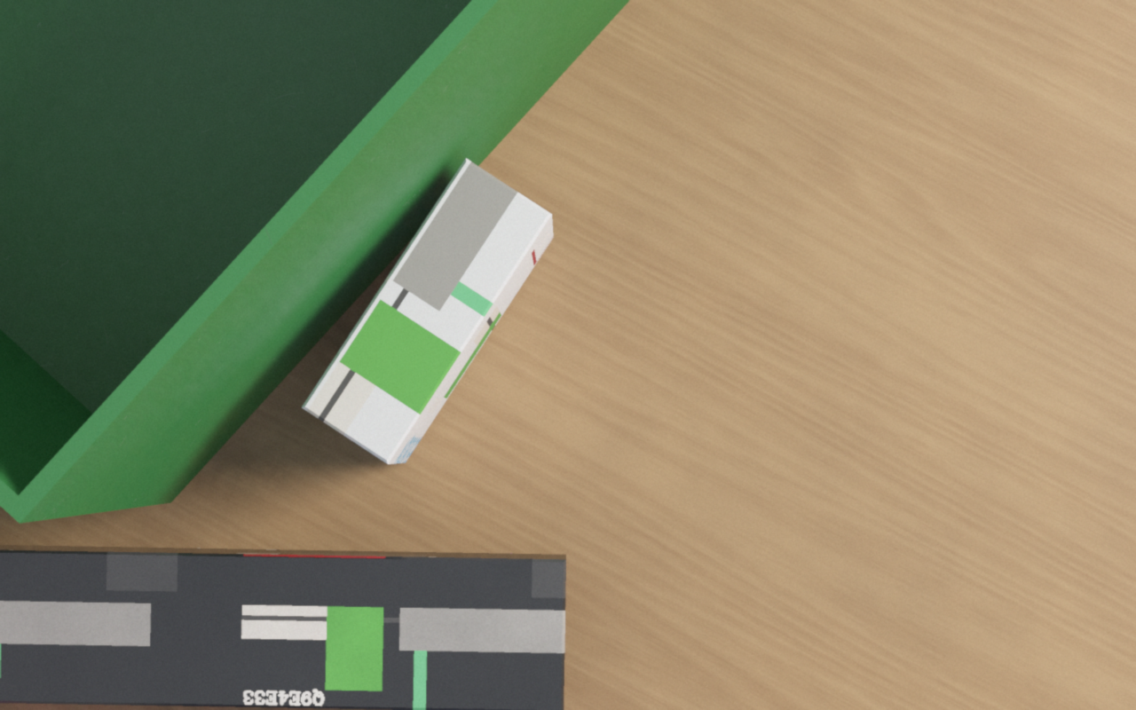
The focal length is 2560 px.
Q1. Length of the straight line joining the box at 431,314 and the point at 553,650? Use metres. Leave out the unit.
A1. 0.111

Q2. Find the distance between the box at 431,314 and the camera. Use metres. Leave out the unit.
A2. 0.717

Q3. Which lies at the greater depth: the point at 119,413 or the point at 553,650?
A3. point at 553,650

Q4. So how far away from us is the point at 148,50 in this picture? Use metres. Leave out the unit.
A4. 0.796

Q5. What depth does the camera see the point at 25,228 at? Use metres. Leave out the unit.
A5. 0.794

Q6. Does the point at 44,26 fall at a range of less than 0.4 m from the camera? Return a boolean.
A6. false

